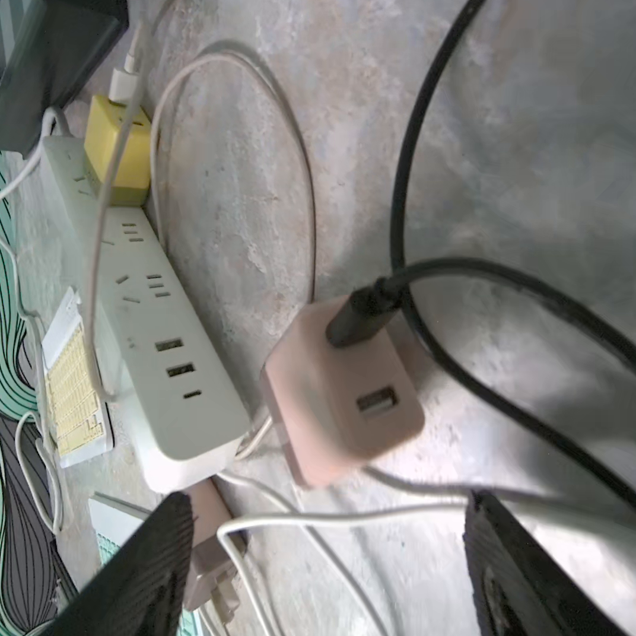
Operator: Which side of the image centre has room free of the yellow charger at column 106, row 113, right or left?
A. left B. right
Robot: B
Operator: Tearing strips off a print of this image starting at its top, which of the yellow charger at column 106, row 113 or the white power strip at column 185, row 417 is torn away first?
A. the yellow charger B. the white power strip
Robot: A
